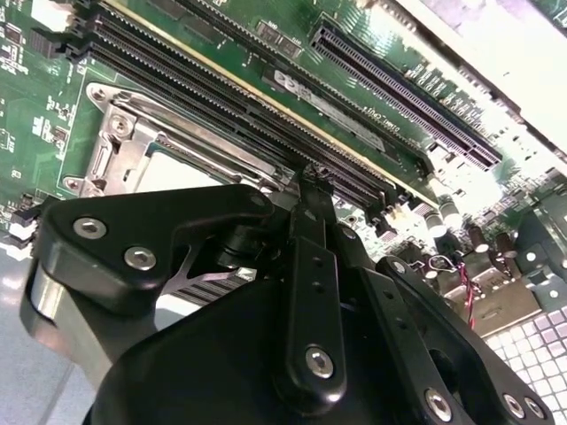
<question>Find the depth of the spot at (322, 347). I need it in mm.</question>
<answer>About 66 mm</answer>
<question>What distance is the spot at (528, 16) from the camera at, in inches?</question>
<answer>About 2.1 in</answer>
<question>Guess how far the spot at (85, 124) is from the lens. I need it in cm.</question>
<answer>About 15.0 cm</answer>
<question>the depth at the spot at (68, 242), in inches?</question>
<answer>About 2.7 in</answer>
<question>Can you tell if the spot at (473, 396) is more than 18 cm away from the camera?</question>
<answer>No</answer>
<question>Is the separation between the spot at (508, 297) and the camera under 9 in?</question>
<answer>Yes</answer>
